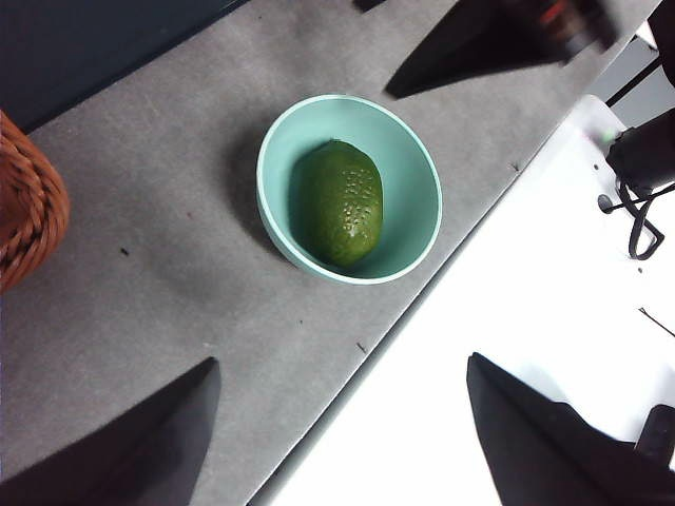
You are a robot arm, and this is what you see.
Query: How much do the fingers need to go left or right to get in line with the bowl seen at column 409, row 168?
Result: right: 4.2 centimeters
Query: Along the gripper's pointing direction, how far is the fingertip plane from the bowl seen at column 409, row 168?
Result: 21.9 centimeters
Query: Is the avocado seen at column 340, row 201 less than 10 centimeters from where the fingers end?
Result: no
